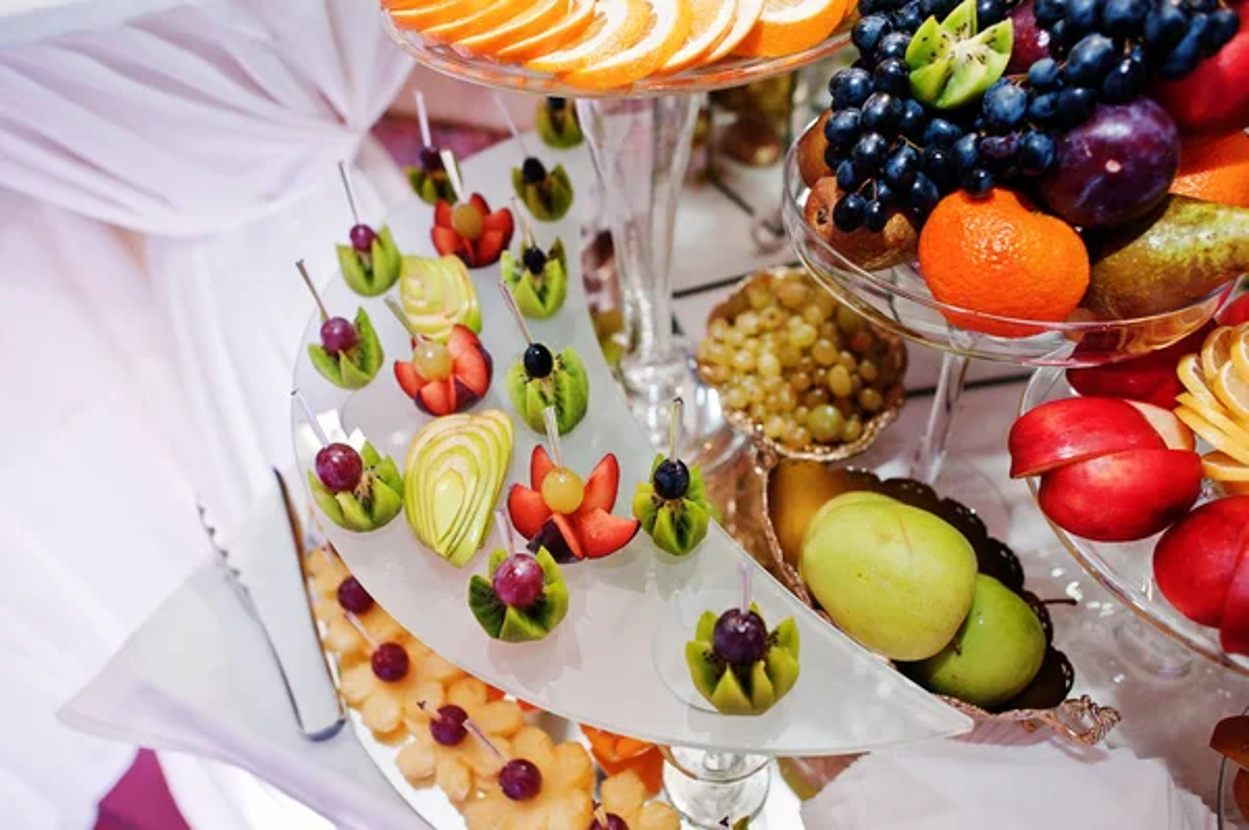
At what distance from the camera does the decorative fruit arrangement at <914, 583> appear?
A. 133 centimeters B. 65 centimeters
B
What distance separates the fruit platter at <554, 504> from the camera?
A. 66 centimeters B. 212 centimeters C. 37 centimeters D. 119 centimeters
A
If you measured from the camera, would the glass bowl with grapes at <800, 369> or the glass fruit bowl at <937, 327> be closer?
A. the glass fruit bowl B. the glass bowl with grapes
A
So how far is the point at <1000, 310> from the glass bowl with grapes at <800, 369>?
A. 16 centimeters B. 34 centimeters C. 23 centimeters
C
